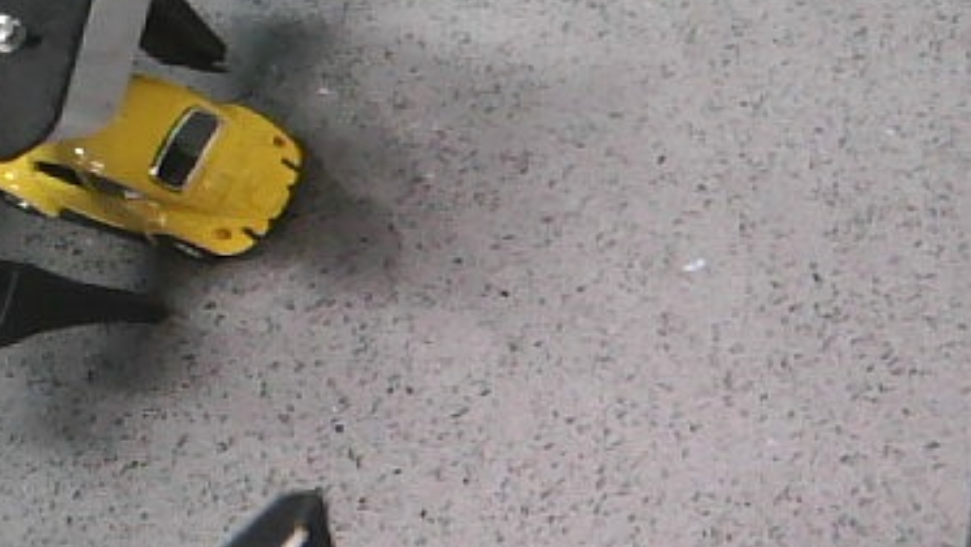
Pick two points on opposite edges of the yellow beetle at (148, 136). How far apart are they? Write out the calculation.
Real size: about 4.8 cm
Opposite edges: (122, 231), (164, 80)
Size in pixels = sqrt((164 - 122)^2 + (231 - 80)^2) = 157 px
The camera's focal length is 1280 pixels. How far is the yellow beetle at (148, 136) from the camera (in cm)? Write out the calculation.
Depth = focal length * real size / size in pixels = 1280 * 4.8 / 157 = 39.1 cm
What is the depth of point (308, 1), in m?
0.439
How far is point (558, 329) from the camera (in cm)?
35.3
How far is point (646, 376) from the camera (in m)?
0.339
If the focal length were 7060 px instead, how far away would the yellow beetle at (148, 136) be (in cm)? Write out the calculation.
Depth = focal length * real size / size in pixels = 7060 * 4.8 / 157 = 215.8 cm
